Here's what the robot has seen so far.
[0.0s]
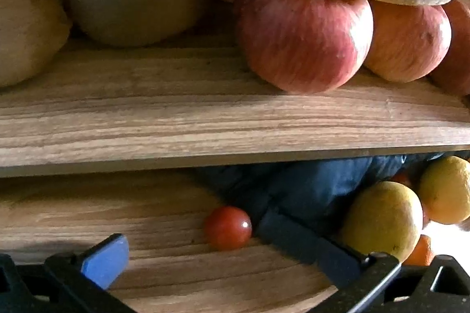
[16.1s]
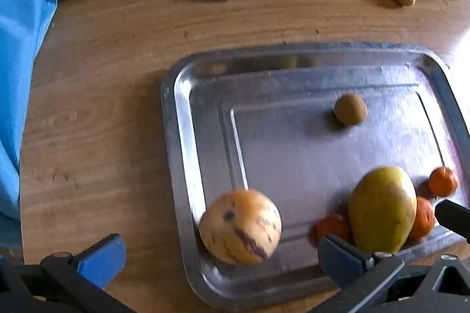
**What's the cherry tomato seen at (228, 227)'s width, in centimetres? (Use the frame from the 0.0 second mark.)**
About 2.7cm

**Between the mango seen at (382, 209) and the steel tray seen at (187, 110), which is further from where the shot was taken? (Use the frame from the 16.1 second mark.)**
The steel tray

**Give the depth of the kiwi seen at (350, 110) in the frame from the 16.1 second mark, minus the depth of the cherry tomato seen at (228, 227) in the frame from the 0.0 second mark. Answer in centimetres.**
7.2cm

